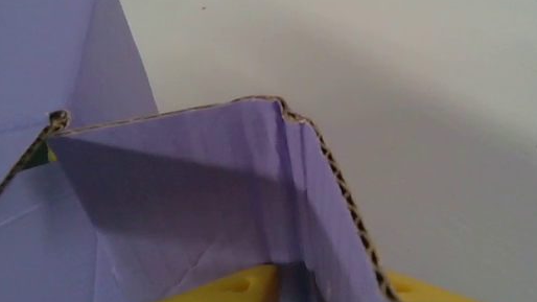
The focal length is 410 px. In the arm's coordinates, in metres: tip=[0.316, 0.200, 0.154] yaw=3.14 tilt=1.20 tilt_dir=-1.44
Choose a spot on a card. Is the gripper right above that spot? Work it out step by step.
Card: at (189, 190)
Spot straight below the gripper: (322, 282)
Error right in the image ≈ -0.025 m
Error up in the image ≈ 0.017 m
Image right, in the arm's axes = (cos(yaw), sin(yaw)) = (cos(3.14), sin(3.14)) = (-1.000, 0.002)
Image up, in the arm's axes = (-sin(yaw), cos(yaw)) = (-0.002, -1.000)
Move = error right * image right + error up * image up = -0.025 * (-1.000, 0.002) + 0.017 * (-0.002, -1.000) = (0.025, -0.017) m
New position = tip + move = (0.316, 0.200) + (0.025, -0.017) = (0.341, 0.183) m
Length of the move = sqrt(0.025^2 + (-0.017)^2) = 0.030 m
Lined up (within 0.02 m)? 0.030 >= 0.02, so no
